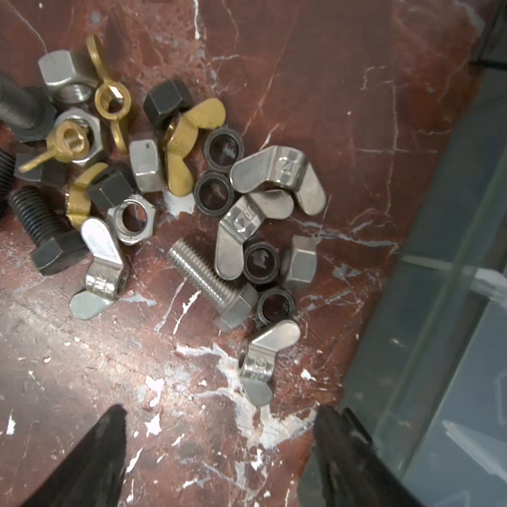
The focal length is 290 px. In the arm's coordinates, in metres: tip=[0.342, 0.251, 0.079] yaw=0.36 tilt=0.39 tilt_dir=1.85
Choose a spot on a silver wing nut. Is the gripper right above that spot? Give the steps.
Silver wing nut: pixel (260, 360)
Going straight down, the gripper lands at: (217, 338)
Offset right in the picture ~ 0.023 m
Offset up in the picture ~ -0.005 m
Picture right, in the arm's axes = (cos(yaw), sin(yaw)) = (cos(0.36), sin(0.36)) = (0.936, 0.352)
Picture up, in the arm's axes = (-sin(yaw), cos(yaw)) = (-0.352, 0.936)
Move = offset right * picture right + offset up * picture up = 0.023 * (0.936, 0.352) + (-0.005) * (-0.352, 0.936) = (0.023, 0.003) m
Target = tip + move = (0.342, 0.251) + (0.023, 0.003) = (0.365, 0.254) m
Length of the move = sqrt(0.023**2 + 0.003**2) = 0.023 m
Lined up (within 0.02 m)? 0.023 >= 0.02, so no
